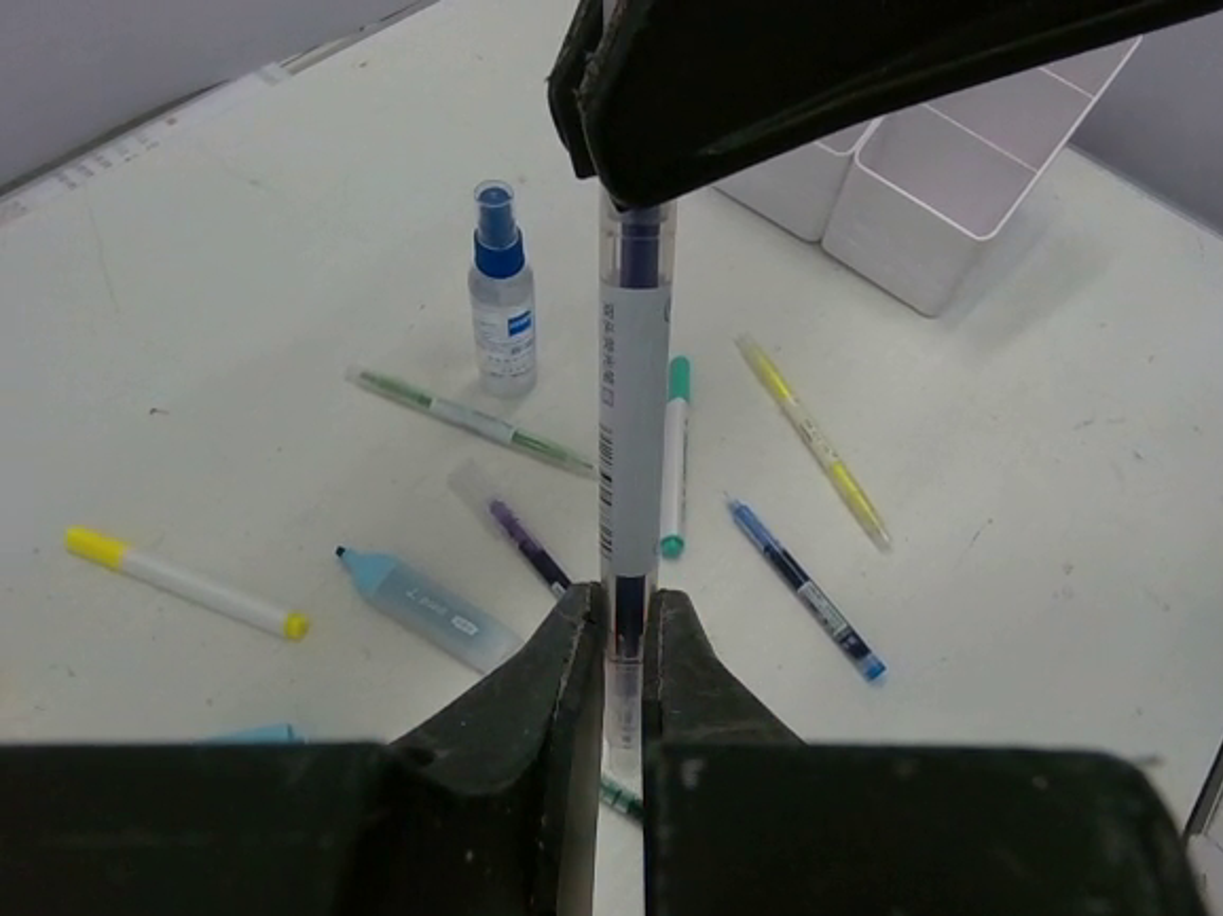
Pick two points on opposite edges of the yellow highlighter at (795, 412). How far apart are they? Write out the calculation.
Real size ~ 15.4 cm
Opposite edges: (742, 336), (890, 547)
Apparent size = sqrt((890 - 742)**2 + (547 - 336)**2) = 258 px
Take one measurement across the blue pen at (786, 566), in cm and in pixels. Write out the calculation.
Real size ~ 12.3 cm
Opposite edges: (727, 495), (880, 678)
Apparent size = sqrt((880 - 727)**2 + (678 - 495)**2) = 239 px
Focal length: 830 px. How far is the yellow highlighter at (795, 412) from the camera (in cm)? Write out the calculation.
Depth = focal length * real size / apparent size = 830 * 15.4 / 258 = 49.5 cm
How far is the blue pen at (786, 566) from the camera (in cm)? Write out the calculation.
Depth = focal length * real size / apparent size = 830 * 12.3 / 239 = 42.7 cm
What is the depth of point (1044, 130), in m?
0.501
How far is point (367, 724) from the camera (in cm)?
37.3
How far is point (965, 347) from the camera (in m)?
0.522
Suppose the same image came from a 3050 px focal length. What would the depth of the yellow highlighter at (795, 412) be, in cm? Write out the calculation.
Depth = focal length * real size / apparent size = 3050 * 15.4 / 258 = 182.1 cm
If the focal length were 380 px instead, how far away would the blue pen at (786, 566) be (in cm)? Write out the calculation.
Depth = focal length * real size / apparent size = 380 * 12.3 / 239 = 19.6 cm
